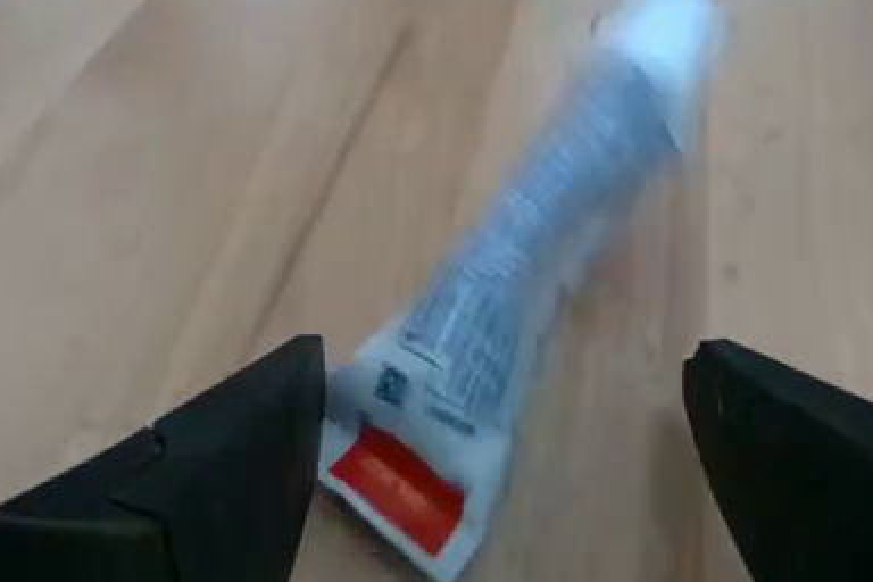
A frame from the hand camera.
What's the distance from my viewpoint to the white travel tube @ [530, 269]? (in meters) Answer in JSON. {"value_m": 0.117}
